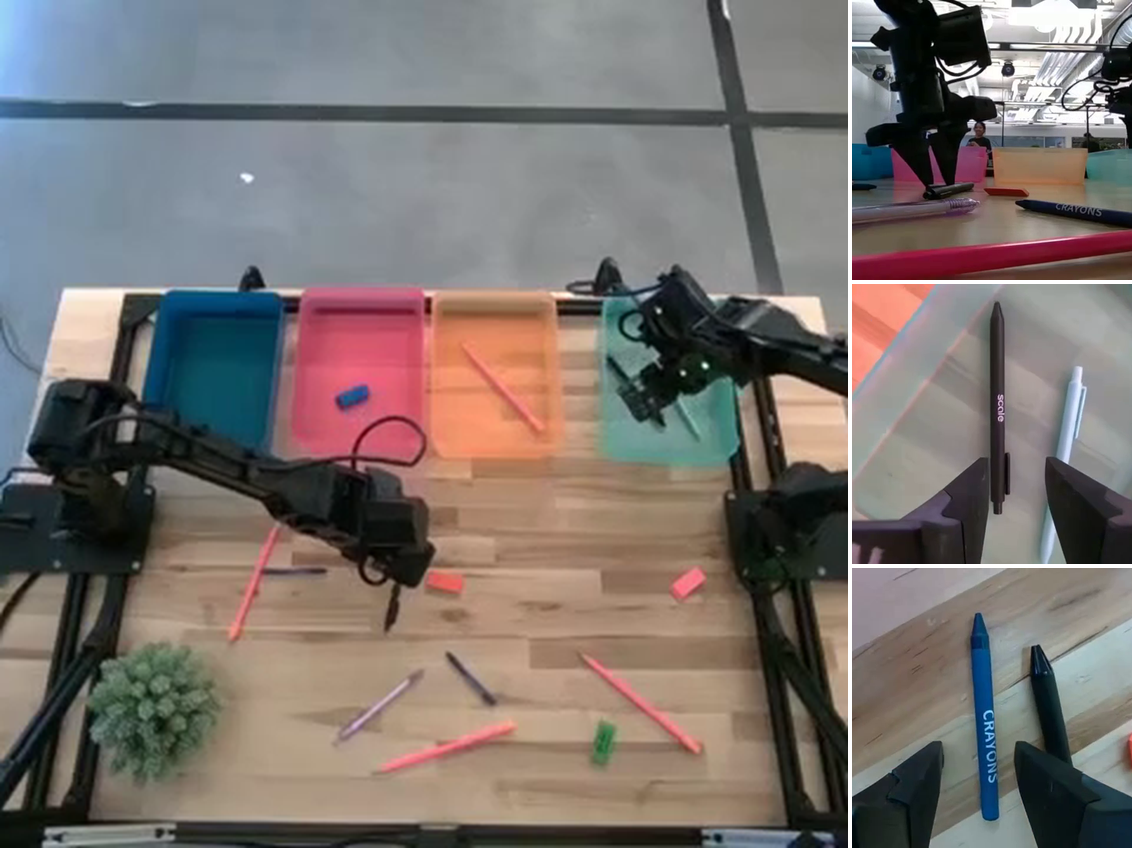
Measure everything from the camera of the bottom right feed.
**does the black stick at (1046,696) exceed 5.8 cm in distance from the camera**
yes

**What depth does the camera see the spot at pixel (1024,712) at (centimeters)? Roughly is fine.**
12 cm

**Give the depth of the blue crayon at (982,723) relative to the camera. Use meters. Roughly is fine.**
0.11 m

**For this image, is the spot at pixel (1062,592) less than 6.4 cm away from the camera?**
no

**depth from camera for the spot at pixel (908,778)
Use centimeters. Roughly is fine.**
7 cm

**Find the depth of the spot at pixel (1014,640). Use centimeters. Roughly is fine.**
11 cm

